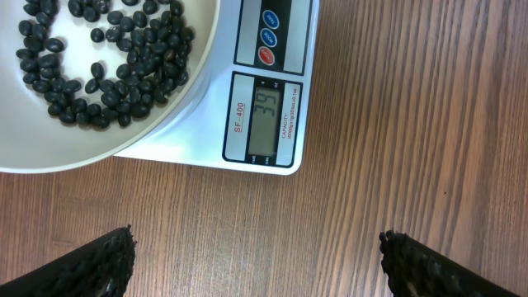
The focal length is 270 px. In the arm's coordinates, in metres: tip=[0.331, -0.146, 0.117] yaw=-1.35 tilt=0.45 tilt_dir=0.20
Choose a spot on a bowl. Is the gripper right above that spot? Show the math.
Bowl: pixel (46, 145)
Going straight down, the gripper lands at: (261, 189)
Error right in the image ≈ -0.122 m
Error up in the image ≈ 0.035 m
Image right, in the arm's axes = (cos(yaw), sin(yaw)) = (cos(-1.35), sin(-1.35)) = (0.219, -0.976)
Image up, in the arm's axes = (-sin(yaw), cos(yaw)) = (0.976, 0.219)
Move = error right * image right + error up * image up = -0.122 * (0.219, -0.976) + 0.035 * (0.976, 0.219) = (0.007, 0.127) m
New position = tip + move = (0.331, -0.146) + (0.007, 0.127) = (0.338, -0.019) m
Length of the move = sqrt(0.007^2 + 0.127^2) = 0.127 m
Lined up (within 0.02 m)? 0.127 >= 0.02, so no
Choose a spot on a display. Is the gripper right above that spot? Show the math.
Display: pixel (262, 141)
Going straight down, the gripper lands at: (261, 189)
Error right in the image ≈ 0.001 m
Error up in the image ≈ 0.040 m
Image right, in the arm's axes = (cos(yaw), sin(yaw)) = (cos(-1.35), sin(-1.35)) = (0.219, -0.976)
Image up, in the arm's axes = (-sin(yaw), cos(yaw)) = (0.976, 0.219)
Move = error right * image right + error up * image up = 0.001 * (0.219, -0.976) + 0.040 * (0.976, 0.219) = (0.039, 0.008) m
New position = tip + move = (0.331, -0.146) + (0.039, 0.008) = (0.370, -0.138) m
Length of the move = sqrt(0.039^2 + 0.008^2) = 0.040 m
Lined up (within 0.02 m)? 0.040 >= 0.02, so no
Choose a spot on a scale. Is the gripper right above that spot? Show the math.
Scale: pixel (235, 130)
Going straight down, the gripper lands at: (261, 189)
Error right in the image ≈ -0.019 m
Error up in the image ≈ 0.047 m
Image right, in the arm's axes = (cos(yaw), sin(yaw)) = (cos(-1.35), sin(-1.35)) = (0.219, -0.976)
Image up, in the arm's axes = (-sin(yaw), cos(yaw)) = (0.976, 0.219)
Move = error right * image right + error up * image up = -0.019 * (0.219, -0.976) + 0.047 * (0.976, 0.219) = (0.042, 0.029) m
New position = tip + move = (0.331, -0.146) + (0.042, 0.029) = (0.373, -0.117) m
Length of the move = sqrt(0.042^2 + 0.029^2) = 0.051 m
Lined up (within 0.02 m)? 0.051 >= 0.02, so no
